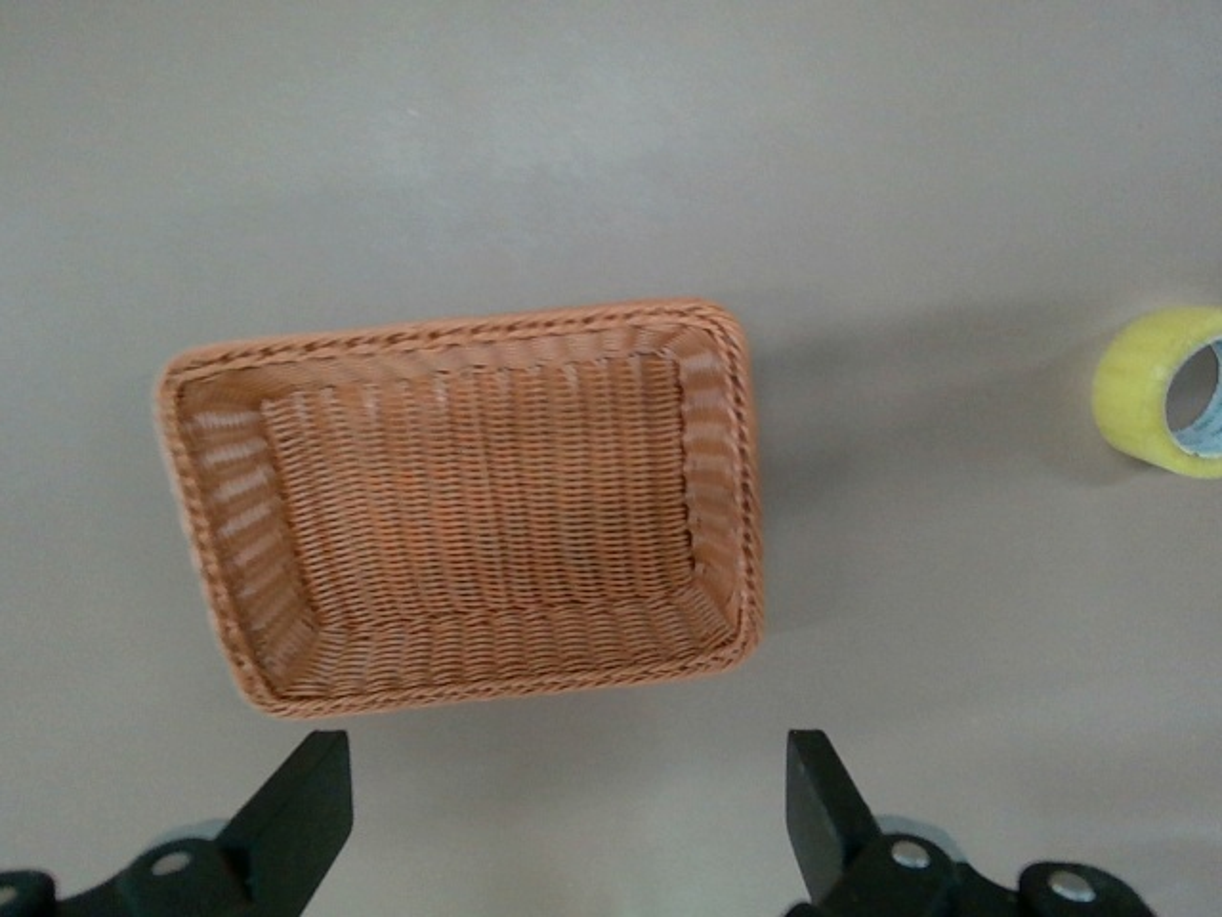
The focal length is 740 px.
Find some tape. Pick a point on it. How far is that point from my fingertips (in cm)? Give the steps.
Where the fingertips would meet: pixel (570, 746), depth: about 16.4 cm
Tape: pixel (1161, 386), depth: about 46.5 cm
Ahead = object depth - fingertip depth = 46.5 - 16.4 = 30.1 cm
Right of the fingertips: about 35.6 cm
Down from the fingertips: about -11.3 cm
Distance = sqrt(ahead^2 + right^2 + down^2) = sqrt(30.1^2 + 35.6^2 + (-11.3)^2) = 48.0 cm
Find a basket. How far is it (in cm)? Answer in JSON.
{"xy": [459, 507], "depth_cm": 50.6}
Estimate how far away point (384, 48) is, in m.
0.43
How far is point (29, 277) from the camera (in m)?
0.45
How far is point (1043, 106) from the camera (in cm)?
45.9
